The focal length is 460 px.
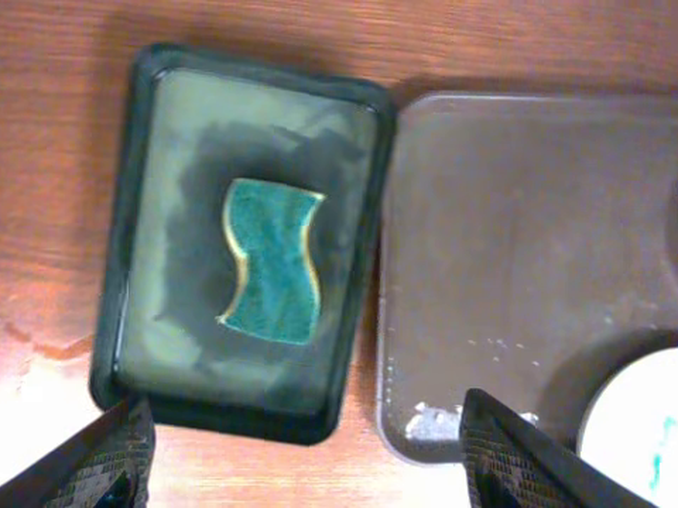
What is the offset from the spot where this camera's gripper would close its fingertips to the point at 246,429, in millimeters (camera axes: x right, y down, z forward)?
(-68, 107, 269)

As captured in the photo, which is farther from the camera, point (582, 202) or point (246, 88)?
point (582, 202)

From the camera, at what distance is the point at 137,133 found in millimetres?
337

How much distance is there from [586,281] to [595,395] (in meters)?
0.100

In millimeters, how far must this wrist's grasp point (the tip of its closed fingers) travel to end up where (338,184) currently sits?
280

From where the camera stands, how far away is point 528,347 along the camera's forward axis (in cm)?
39.4

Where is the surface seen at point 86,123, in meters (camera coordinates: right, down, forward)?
(-0.191, -0.099, 0.335)

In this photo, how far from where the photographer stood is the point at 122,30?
33.2 cm

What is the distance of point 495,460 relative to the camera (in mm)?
80

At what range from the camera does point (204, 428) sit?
1.173ft

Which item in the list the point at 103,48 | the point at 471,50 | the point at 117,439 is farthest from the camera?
the point at 471,50

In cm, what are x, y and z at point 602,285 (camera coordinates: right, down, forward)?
(22.0, 2.7, 39.5)

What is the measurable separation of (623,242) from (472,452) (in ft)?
1.216

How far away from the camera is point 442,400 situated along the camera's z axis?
0.391 m

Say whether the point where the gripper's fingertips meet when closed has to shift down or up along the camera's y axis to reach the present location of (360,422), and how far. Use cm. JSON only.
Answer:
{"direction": "down", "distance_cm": 10.8}

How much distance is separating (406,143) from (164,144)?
18.7cm

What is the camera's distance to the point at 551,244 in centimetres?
38.6

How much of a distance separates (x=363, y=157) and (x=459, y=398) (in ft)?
0.711

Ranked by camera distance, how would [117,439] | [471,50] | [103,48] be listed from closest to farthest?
[117,439], [103,48], [471,50]

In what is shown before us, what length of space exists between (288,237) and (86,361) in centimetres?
19.3

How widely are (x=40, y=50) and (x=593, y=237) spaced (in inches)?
18.06

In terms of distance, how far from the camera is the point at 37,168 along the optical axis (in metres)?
0.335

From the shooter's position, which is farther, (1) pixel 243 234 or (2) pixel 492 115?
(2) pixel 492 115

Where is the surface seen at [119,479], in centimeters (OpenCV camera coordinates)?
(-3.8, 3.9, 7.6)

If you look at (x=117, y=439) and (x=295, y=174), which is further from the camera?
(x=295, y=174)

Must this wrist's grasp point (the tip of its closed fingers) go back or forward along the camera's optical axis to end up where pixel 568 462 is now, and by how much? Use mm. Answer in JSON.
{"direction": "back", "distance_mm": 28}

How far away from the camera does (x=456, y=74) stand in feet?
1.192
